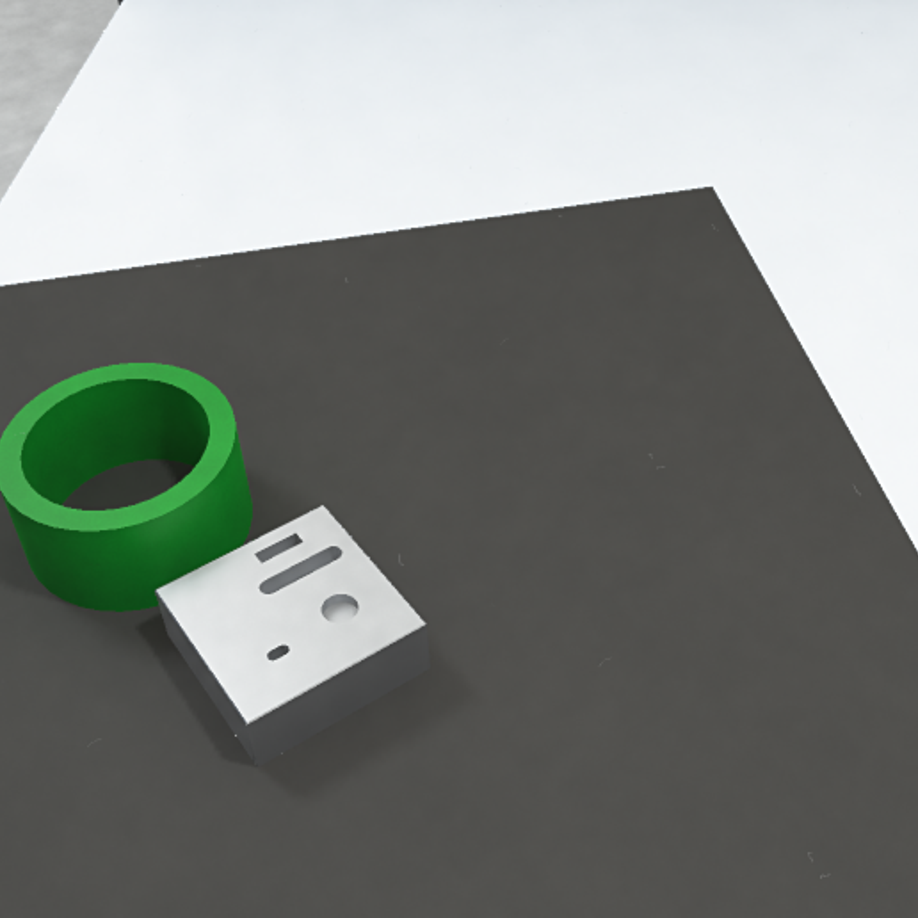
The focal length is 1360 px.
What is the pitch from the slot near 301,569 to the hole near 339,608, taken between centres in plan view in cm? 2.5
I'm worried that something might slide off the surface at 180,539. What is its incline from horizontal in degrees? 90
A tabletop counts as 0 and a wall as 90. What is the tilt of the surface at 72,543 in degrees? 90
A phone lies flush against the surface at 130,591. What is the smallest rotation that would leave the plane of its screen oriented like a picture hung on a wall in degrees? 0
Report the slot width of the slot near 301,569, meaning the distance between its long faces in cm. 0.7
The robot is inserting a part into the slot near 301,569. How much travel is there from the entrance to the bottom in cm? 0.8
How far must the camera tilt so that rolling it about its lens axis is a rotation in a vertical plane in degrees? 45
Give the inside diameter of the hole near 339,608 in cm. 1.4
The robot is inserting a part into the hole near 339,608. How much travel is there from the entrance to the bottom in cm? 0.5
